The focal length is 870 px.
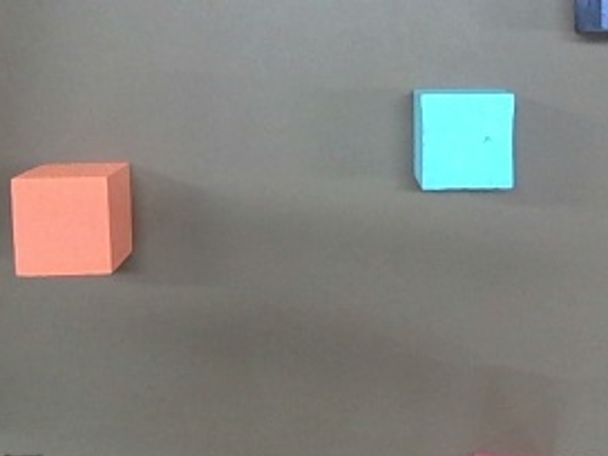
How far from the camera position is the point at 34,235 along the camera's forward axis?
21.67 inches

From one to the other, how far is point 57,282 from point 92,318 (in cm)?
3.5

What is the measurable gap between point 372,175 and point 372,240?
0.150 feet

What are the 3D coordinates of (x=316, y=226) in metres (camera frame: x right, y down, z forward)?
(0.009, -0.002, 0.604)

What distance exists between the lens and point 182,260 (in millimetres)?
613

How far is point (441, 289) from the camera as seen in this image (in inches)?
24.04

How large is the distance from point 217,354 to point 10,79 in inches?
9.32

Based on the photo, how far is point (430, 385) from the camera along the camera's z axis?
2.054 feet

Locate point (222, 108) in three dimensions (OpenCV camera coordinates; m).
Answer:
(-0.055, -0.082, 0.589)

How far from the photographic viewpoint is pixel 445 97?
1.722 ft

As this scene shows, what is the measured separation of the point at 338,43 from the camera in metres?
0.577

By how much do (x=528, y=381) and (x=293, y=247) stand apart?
194mm

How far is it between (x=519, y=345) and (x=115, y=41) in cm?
35.1

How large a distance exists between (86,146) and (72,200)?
66mm

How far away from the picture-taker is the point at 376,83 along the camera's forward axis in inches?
22.90

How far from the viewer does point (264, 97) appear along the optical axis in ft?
1.924

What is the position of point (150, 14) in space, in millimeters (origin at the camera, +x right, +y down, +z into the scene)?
(-102, -143, 578)

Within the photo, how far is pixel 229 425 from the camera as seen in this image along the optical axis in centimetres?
63.8

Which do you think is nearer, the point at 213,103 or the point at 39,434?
the point at 213,103
